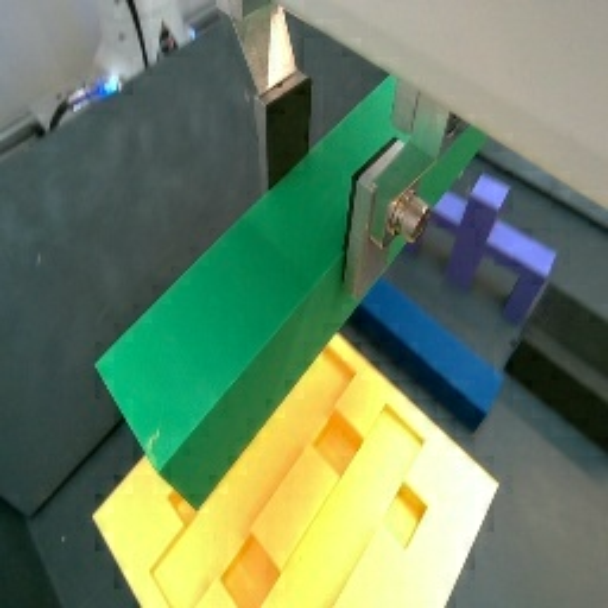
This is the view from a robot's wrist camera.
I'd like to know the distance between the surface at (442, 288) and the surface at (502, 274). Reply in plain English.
Approximately 77 mm.

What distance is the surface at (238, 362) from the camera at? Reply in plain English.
Close to 112 mm.

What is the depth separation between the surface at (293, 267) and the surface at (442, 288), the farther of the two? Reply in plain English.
Roughly 322 mm.

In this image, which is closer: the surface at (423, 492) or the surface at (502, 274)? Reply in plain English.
the surface at (423, 492)

